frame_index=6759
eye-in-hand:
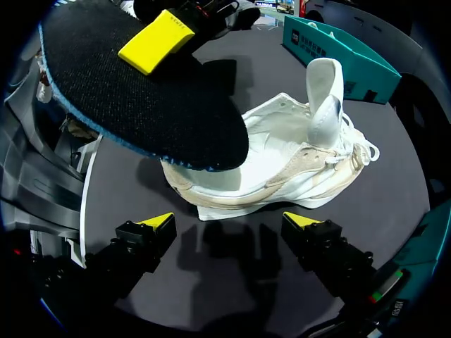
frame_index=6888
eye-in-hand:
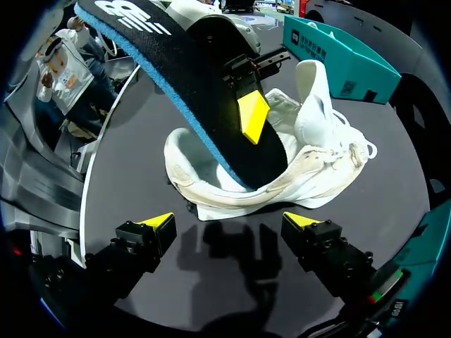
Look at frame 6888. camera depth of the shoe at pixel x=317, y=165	11.1cm
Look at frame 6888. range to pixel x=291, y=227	9.2cm
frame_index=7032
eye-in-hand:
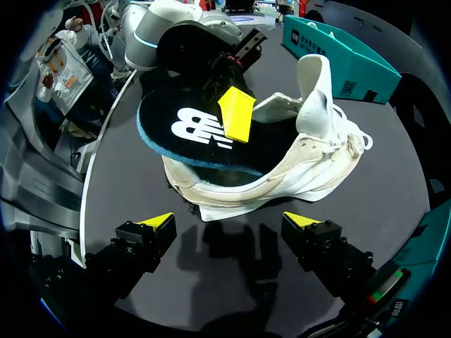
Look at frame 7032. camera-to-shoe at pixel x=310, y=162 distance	11.7cm
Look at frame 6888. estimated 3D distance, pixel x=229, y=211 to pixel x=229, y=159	10.6cm
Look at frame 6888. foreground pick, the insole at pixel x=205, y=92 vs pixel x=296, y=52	the insole at pixel x=205, y=92
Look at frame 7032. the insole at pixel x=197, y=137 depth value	9.1cm
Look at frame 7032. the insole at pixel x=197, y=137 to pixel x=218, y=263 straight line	16.4cm
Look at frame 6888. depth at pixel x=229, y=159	9.0cm
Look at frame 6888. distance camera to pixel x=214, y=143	8.3cm
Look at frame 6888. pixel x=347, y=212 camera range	16.7cm
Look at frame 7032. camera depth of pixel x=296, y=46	35.2cm
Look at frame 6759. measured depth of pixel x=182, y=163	6.0cm
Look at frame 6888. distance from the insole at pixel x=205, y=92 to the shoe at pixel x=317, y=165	10.4cm
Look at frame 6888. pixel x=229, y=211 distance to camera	17.6cm
